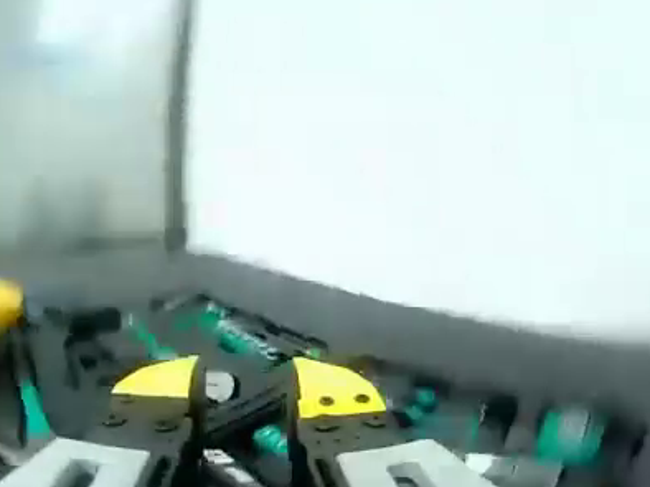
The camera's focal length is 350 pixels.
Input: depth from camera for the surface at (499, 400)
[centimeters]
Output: 24.1 centimeters
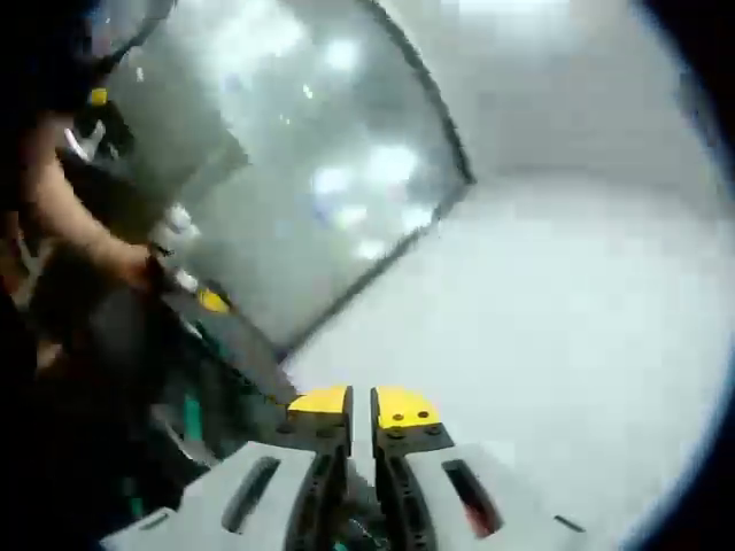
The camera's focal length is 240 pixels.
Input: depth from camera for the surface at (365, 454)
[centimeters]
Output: 55.6 centimeters
